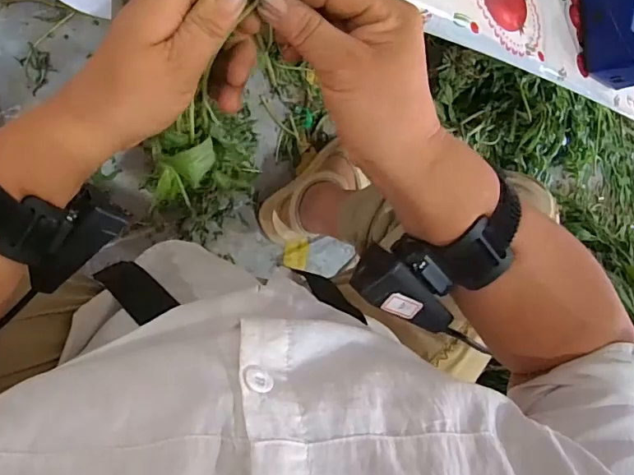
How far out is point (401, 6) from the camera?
226 mm

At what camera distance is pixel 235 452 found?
0.620ft

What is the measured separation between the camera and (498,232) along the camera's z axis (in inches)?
10.41

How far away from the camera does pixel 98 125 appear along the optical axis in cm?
21.2

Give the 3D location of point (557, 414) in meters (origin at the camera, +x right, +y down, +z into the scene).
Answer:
(0.147, 0.103, 0.259)

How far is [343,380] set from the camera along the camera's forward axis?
225mm

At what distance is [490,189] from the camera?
0.26m

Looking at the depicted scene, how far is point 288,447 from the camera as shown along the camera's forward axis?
7.39 inches

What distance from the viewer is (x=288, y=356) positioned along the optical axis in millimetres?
232

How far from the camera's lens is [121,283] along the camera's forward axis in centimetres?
37.3

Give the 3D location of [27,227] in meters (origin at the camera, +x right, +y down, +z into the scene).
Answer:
(-0.140, -0.003, 0.217)
